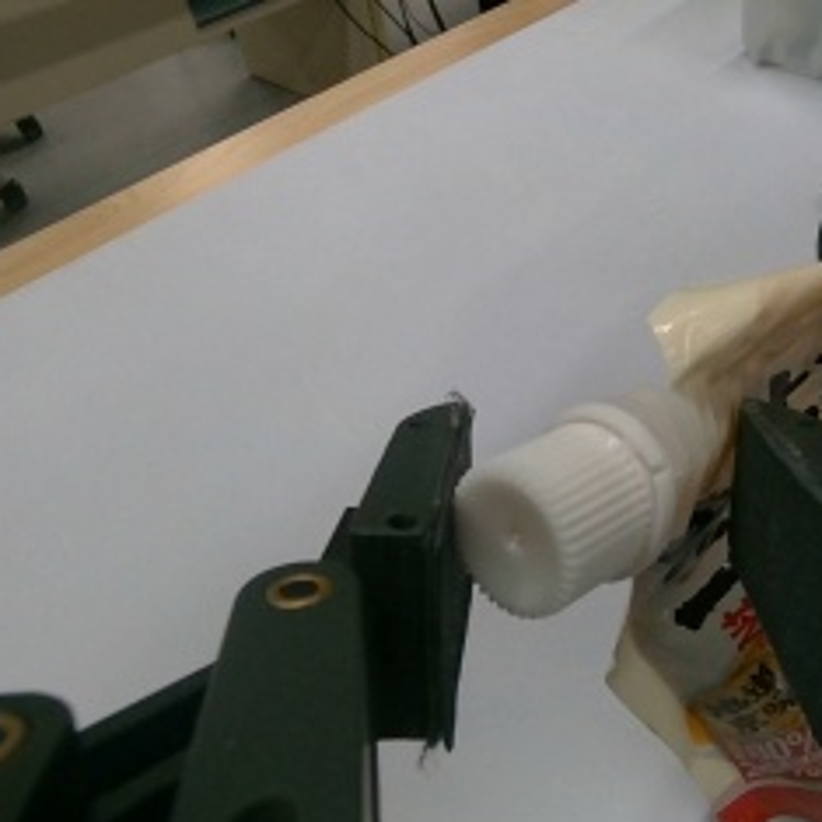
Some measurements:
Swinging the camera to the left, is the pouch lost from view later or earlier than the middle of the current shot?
Earlier
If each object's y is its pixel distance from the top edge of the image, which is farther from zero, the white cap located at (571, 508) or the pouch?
The pouch
